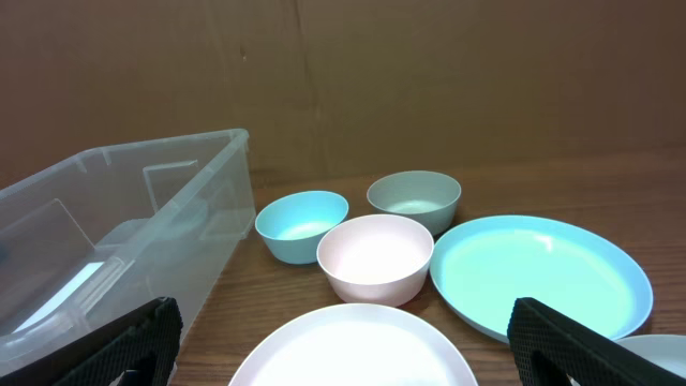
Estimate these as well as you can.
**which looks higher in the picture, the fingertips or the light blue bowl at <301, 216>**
The light blue bowl at <301, 216>.

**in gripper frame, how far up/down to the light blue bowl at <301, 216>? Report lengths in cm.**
16.8 cm down.

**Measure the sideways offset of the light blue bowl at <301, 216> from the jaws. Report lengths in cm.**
5.7 cm to the left.

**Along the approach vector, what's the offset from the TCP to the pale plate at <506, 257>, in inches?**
9.5 in.

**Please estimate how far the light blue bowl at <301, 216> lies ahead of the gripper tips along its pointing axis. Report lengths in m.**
0.368 m.

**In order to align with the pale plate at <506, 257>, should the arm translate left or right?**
Right.

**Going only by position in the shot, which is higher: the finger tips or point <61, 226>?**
Point <61, 226>.

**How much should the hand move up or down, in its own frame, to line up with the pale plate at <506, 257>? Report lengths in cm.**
15.0 cm down.

